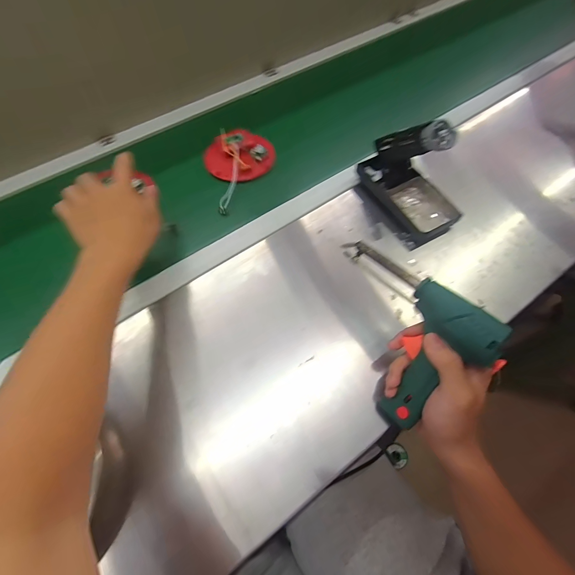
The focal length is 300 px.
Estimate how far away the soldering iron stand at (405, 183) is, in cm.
44.0
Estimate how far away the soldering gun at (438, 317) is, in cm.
31.8
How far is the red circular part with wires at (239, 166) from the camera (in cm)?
51.7
